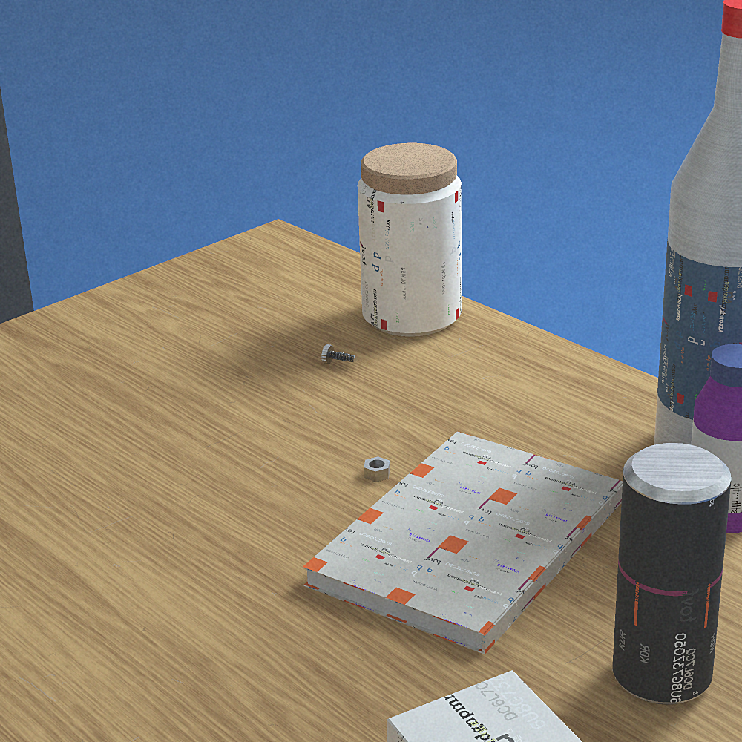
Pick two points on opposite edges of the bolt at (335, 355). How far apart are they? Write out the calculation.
Actual span ≈ 2.6 cm
Edge pixels: (322, 353), (356, 359)
Apparent span = √((356 - 322)² + (359 - 353)²) = 35 px
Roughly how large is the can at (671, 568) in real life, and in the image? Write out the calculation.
Actual span ≈ 14.0 cm
Edge pixels: (664, 704), (678, 442)
Apparent span = √((678 - 664)² + (704 - 442)²) = 262 px
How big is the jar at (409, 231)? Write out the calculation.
Actual span ≈ 14.6 cm
Edge pixels: (409, 143), (409, 335)
Apparent span = 335 - 143 = 192 px
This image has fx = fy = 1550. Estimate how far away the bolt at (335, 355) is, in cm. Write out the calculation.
Depth = focal length × actual span / apparent span = 1550 × 2.6 / 35 = 115.1 cm
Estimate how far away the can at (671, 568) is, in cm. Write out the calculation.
Depth = focal length × actual span / apparent span = 1550 × 14.0 / 262 = 82.8 cm
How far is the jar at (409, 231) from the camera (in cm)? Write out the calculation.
Depth = focal length × actual span / apparent span = 1550 × 14.6 / 192 = 117.9 cm
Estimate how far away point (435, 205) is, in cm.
114.3
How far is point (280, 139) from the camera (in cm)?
362.4
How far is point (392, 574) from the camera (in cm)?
90.3
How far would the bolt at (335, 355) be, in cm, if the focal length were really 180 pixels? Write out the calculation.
Depth = focal length × actual span / apparent span = 180 × 2.6 / 35 = 13.4 cm
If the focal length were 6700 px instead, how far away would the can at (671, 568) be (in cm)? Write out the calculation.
Depth = focal length × actual span / apparent span = 6700 × 14.0 / 262 = 358.0 cm
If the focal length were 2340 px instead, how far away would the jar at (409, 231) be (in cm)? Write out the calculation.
Depth = focal length × actual span / apparent span = 2340 × 14.6 / 192 = 177.9 cm
